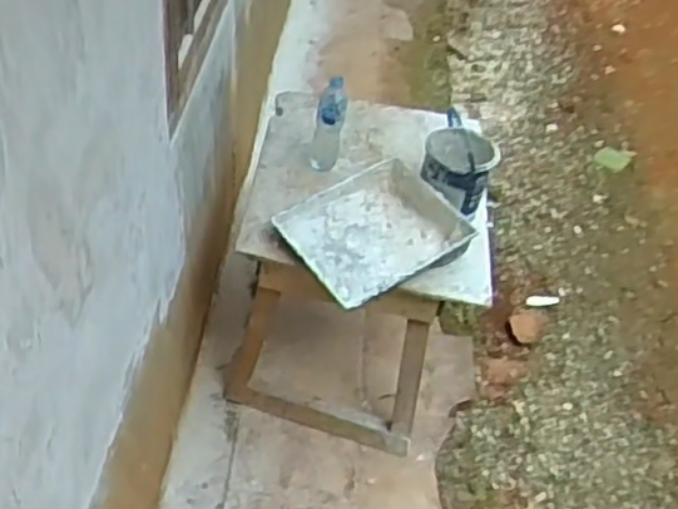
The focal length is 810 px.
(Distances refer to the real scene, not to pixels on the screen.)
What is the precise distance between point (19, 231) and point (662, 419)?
2.074 metres

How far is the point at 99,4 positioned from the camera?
3.258 feet

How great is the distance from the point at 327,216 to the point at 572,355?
1.130 meters

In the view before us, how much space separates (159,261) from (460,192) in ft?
2.337

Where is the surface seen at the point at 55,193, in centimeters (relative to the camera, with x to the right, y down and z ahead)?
(-32.3, -6.9, 90.2)

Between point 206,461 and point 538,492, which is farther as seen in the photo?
point 538,492

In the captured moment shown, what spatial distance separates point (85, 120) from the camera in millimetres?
982

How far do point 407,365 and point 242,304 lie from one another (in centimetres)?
61.8

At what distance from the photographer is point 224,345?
7.418ft

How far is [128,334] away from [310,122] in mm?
985

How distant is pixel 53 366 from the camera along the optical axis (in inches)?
37.50

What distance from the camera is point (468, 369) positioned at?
226.0 cm

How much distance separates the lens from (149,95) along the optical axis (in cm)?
132.7

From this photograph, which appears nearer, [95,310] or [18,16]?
[18,16]

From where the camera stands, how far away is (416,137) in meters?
2.150

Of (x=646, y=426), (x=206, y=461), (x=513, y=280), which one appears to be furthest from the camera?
(x=513, y=280)

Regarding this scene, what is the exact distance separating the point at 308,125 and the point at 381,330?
1.975 ft

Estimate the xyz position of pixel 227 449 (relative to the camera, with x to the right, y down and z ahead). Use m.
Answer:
(-0.272, 0.475, 1.938)

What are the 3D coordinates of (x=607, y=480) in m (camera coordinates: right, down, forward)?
(0.718, 0.610, 2.223)

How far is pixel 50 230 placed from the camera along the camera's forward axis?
0.897 m

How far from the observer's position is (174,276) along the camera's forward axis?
1658mm

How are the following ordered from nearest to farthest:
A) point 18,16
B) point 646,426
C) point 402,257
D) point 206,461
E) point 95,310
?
1. point 18,16
2. point 95,310
3. point 402,257
4. point 206,461
5. point 646,426

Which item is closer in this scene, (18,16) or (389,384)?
(18,16)
